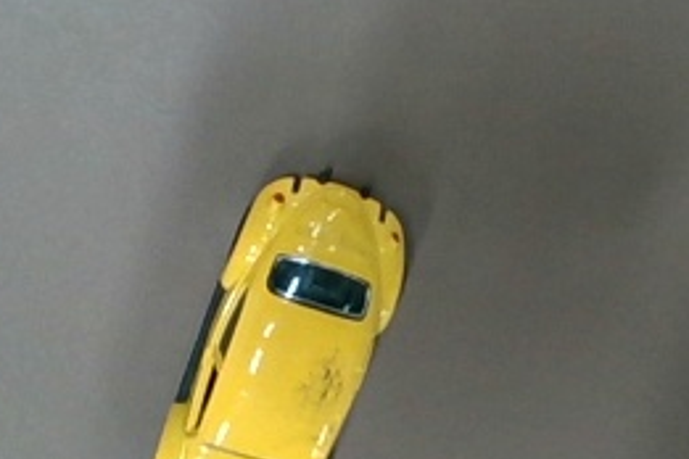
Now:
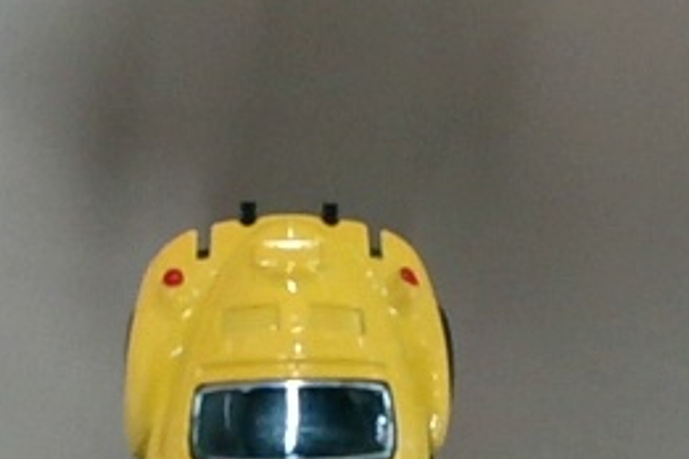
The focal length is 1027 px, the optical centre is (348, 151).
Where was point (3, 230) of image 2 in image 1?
out of view
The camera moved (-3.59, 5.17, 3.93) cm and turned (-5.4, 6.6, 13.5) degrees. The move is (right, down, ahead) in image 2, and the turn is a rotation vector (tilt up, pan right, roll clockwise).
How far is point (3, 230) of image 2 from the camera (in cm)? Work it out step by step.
Match in image 1: out of view, so can't triangulate
Estimated depth: about 24.4 cm
